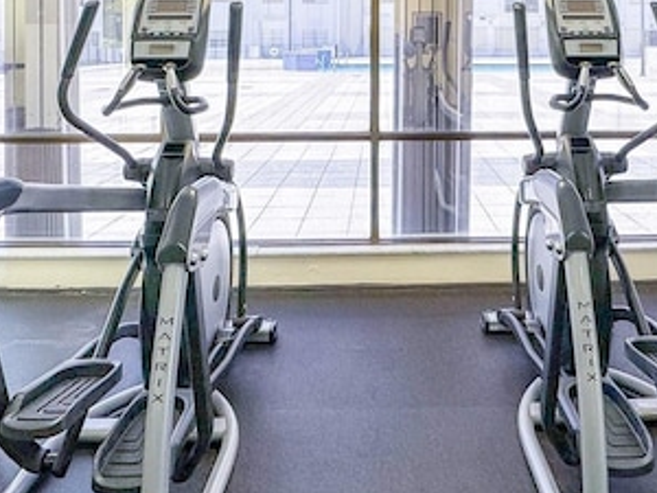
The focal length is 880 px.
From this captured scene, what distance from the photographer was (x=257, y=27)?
18.4 ft

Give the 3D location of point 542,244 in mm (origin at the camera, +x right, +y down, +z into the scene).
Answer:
(888, -10, 3565)

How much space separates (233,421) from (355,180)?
2.79m

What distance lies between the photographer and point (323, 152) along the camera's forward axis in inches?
219

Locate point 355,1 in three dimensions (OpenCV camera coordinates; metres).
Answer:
(0.18, -1.53, 5.43)

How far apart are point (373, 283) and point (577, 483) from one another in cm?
275

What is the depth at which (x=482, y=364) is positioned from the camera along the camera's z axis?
385 centimetres

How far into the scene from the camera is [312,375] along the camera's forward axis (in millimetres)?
3794

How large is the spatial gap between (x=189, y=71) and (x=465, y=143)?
8.66 ft

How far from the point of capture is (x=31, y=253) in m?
5.44

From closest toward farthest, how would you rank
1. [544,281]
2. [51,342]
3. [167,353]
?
1. [167,353]
2. [544,281]
3. [51,342]

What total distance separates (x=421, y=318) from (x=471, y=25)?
1.97 meters

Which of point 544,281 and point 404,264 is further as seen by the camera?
point 404,264

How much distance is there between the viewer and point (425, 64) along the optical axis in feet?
17.8

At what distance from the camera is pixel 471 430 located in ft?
10.3

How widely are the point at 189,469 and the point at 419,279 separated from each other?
2.89 meters

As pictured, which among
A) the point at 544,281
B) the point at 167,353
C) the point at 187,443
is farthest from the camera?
the point at 544,281

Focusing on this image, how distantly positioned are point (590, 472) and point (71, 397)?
145cm

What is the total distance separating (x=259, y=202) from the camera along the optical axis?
18.3 ft

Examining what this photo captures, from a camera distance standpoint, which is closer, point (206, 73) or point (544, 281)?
point (544, 281)

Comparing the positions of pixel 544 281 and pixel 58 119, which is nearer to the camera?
pixel 544 281

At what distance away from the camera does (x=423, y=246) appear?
535 cm

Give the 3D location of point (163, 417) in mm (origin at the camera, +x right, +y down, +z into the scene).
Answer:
(-360, 376, 1977)
